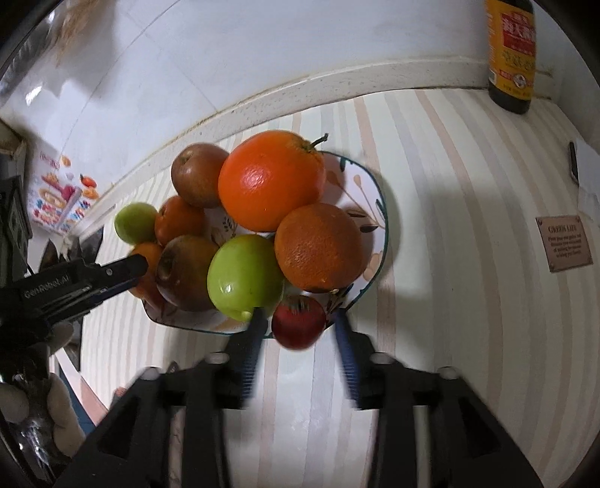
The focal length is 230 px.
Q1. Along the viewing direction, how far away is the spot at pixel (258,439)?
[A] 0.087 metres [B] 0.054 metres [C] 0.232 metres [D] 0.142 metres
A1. D

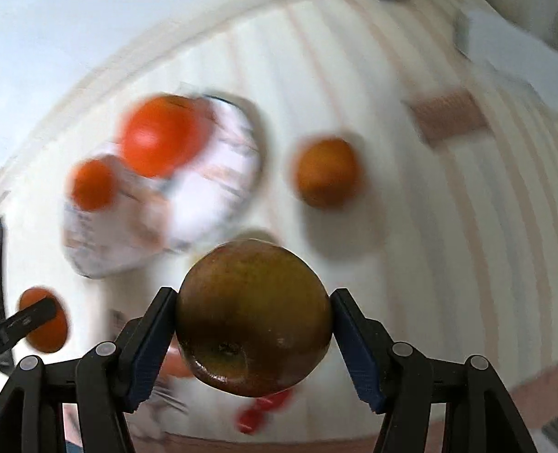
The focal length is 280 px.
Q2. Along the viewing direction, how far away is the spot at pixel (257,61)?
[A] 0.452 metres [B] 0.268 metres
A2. B

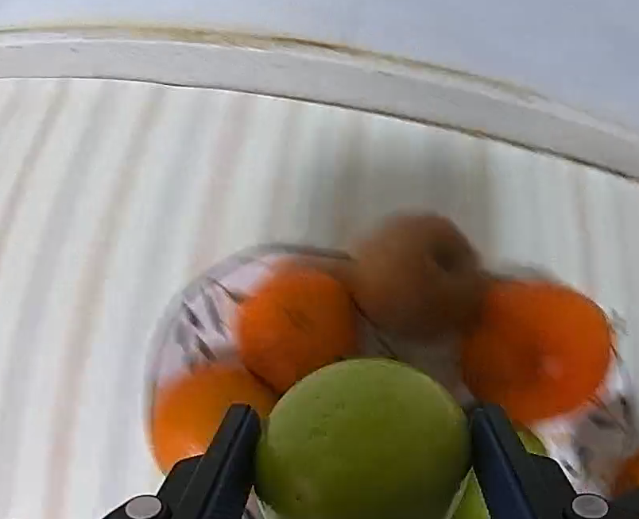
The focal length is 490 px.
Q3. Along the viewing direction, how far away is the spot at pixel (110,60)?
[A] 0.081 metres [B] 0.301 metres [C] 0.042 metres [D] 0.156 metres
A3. B

